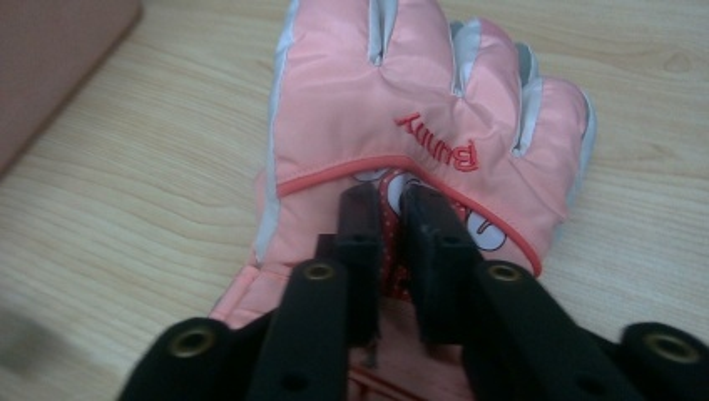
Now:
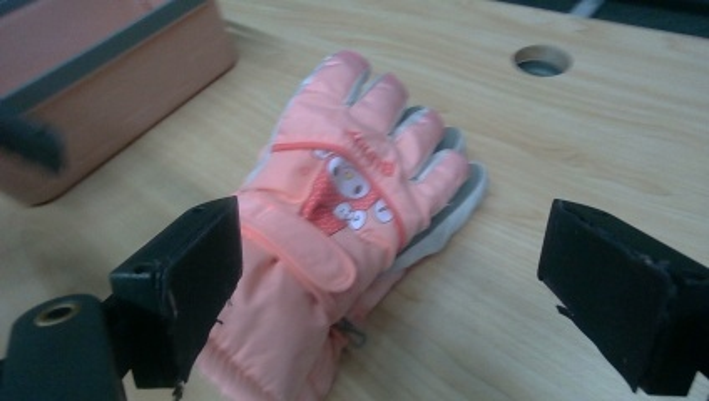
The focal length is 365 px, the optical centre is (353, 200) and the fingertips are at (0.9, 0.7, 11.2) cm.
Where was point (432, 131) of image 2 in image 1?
[509, 54]
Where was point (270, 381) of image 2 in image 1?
out of view
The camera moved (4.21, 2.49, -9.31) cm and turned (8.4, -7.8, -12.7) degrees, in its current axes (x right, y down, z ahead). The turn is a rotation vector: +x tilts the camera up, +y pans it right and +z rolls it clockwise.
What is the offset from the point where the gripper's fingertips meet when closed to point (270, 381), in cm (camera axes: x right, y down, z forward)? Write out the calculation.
In image 1: out of view, so can't triangulate
Estimated depth ≈ 14.5 cm
Right of the camera ≈ -3.4 cm
Down from the camera ≈ 7.3 cm
From the fingertips = (right, down, depth) − fingertips = (-3.4, 7.3, 14.5) − (0.9, 0.7, 11.2) = (-4.3, 6.6, 3.3) cm
If I closed now, would that point be between the fingertips? no
